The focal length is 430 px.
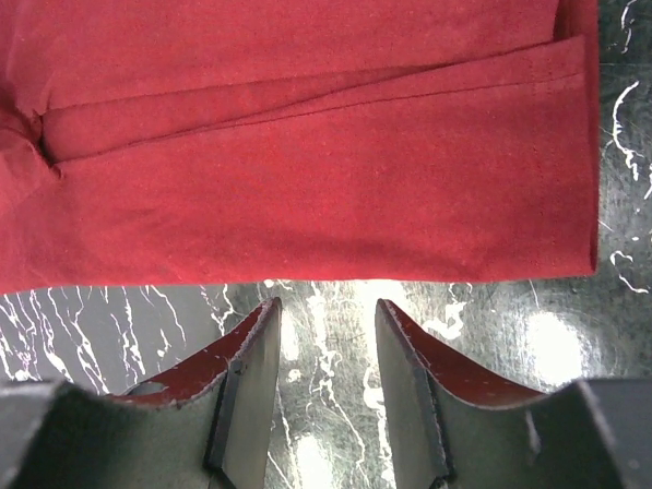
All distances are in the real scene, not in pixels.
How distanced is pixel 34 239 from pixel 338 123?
1.005ft

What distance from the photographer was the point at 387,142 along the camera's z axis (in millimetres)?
223

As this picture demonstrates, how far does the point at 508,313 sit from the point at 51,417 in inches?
8.74

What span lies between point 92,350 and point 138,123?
0.745 feet

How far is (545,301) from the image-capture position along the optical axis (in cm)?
21.2

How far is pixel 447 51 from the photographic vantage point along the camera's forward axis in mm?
198

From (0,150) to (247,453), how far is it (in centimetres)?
35.4

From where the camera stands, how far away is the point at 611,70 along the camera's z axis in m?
0.178

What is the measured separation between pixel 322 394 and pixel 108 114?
0.248 meters

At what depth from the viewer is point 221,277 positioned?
0.289 meters

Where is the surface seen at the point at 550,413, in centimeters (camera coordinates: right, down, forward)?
(2.1, 1.6, 3.9)

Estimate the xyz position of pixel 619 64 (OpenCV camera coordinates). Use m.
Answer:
(0.123, -0.075, 0.176)

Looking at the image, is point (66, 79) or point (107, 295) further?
point (107, 295)

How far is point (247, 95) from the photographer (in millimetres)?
253

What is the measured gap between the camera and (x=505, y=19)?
0.598 feet

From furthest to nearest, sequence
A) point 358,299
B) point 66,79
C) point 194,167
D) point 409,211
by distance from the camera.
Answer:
point 66,79, point 194,167, point 358,299, point 409,211

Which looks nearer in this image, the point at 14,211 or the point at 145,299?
the point at 145,299

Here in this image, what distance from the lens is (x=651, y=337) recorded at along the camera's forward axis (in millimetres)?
194

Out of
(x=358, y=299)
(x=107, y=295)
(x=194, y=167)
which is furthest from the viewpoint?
(x=107, y=295)

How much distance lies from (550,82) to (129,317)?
1.126ft

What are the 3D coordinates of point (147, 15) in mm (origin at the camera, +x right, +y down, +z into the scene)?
(-112, -144, 271)

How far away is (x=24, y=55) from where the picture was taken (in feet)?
1.088

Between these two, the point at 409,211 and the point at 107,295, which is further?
the point at 107,295
